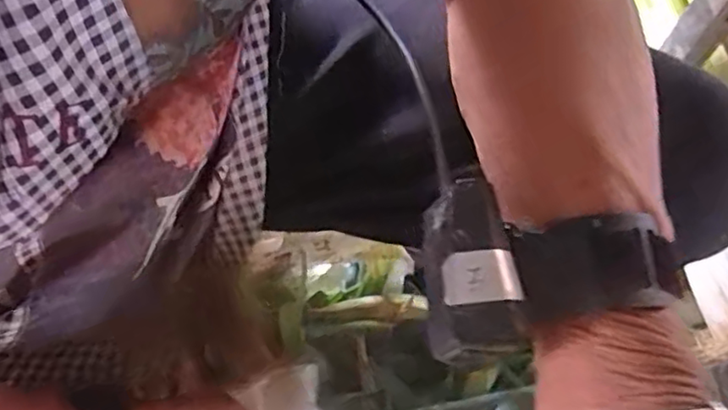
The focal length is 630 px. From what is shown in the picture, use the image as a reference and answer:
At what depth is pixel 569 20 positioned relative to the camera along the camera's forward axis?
0.258 metres

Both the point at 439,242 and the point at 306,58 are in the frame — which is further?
the point at 306,58

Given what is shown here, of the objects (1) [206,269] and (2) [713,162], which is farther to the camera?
(1) [206,269]

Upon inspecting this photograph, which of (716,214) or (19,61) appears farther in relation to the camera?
(716,214)

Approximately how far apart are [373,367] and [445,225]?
33.1 centimetres

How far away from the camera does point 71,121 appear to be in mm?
251

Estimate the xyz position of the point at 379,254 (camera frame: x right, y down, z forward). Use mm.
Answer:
(14, 43, 549)

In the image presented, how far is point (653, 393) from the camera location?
21.2 cm

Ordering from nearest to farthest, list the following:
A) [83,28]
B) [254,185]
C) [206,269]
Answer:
[83,28] → [254,185] → [206,269]

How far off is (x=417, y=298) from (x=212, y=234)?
21.9 centimetres

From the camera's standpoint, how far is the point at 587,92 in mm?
250

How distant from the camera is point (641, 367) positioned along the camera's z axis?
0.216 m

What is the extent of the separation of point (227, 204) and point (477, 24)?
19.6cm

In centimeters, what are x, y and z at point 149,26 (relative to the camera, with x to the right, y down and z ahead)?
(-8.8, -7.3, 26.2)

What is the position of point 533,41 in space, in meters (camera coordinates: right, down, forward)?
(0.071, -0.068, 0.266)

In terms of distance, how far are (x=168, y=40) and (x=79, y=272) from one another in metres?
0.129

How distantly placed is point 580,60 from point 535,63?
1.9 cm

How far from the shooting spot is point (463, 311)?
22.3 cm

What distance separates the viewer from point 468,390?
22.42 inches

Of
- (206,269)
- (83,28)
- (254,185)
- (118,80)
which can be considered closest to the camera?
(83,28)

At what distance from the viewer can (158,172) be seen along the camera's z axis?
321 millimetres

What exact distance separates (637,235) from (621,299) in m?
0.026

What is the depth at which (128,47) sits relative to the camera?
261mm
